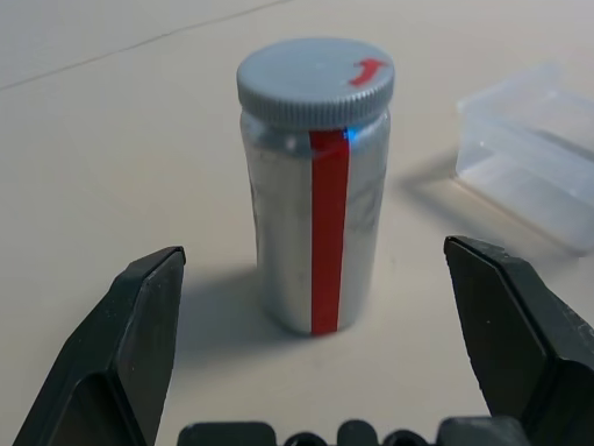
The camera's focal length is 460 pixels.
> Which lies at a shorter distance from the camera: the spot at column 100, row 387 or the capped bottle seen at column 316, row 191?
The spot at column 100, row 387 is nearer the lens.
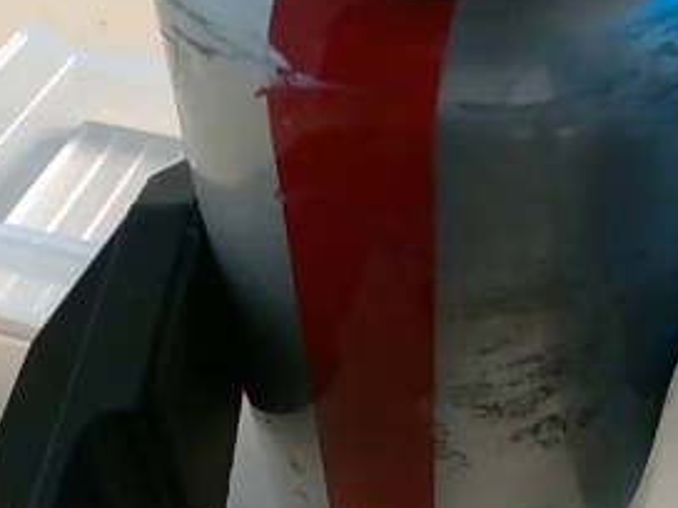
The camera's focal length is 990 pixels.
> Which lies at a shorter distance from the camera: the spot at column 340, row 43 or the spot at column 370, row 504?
The spot at column 340, row 43 is nearer the lens.
